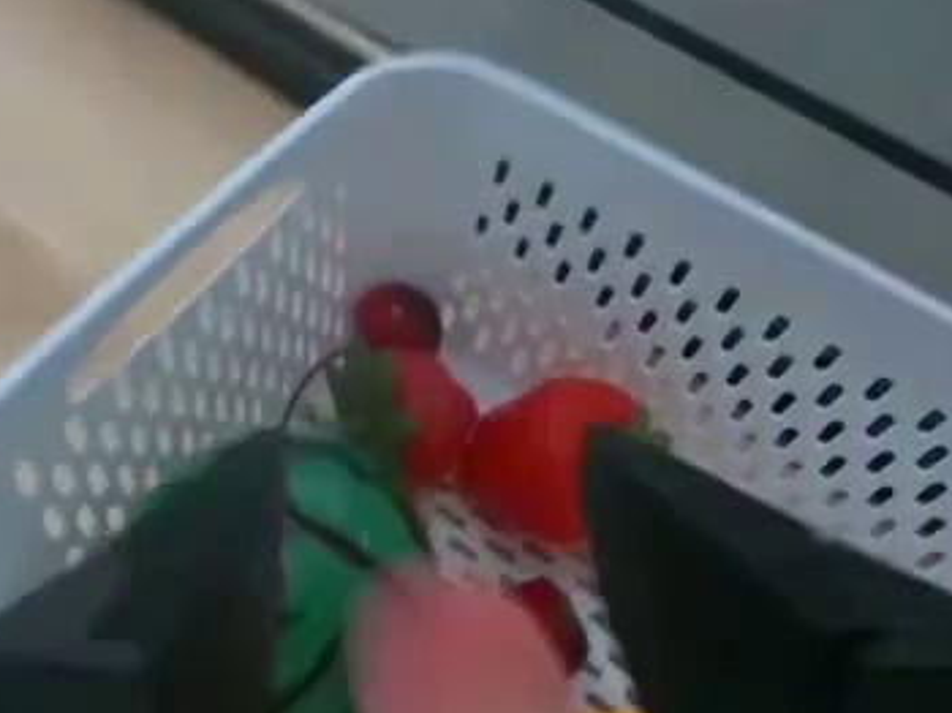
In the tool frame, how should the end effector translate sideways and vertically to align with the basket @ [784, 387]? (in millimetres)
right by 86 millimeters / down by 31 millimeters
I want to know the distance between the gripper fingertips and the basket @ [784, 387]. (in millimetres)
124 millimeters
